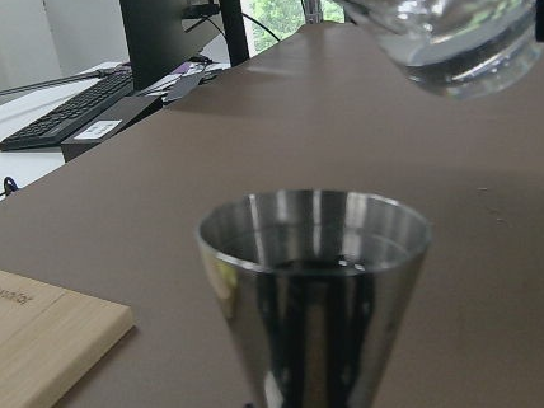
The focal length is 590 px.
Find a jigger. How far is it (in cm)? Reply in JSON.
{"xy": [314, 275], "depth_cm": 9.5}
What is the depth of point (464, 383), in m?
0.350
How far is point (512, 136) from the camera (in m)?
0.661
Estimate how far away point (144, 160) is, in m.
0.741
